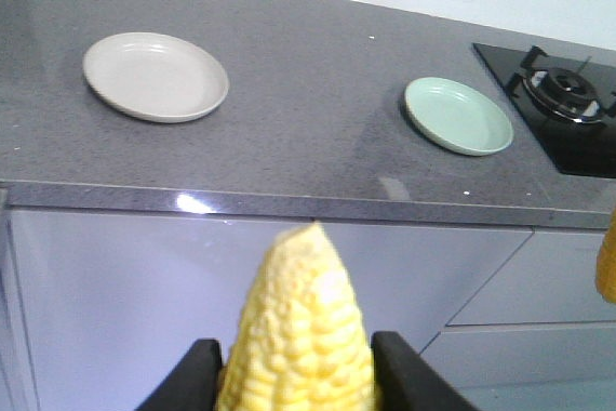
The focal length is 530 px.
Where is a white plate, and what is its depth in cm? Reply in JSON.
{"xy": [154, 76], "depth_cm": 79.2}
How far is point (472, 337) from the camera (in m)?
1.231
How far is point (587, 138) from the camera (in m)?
1.019
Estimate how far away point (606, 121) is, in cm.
107.8
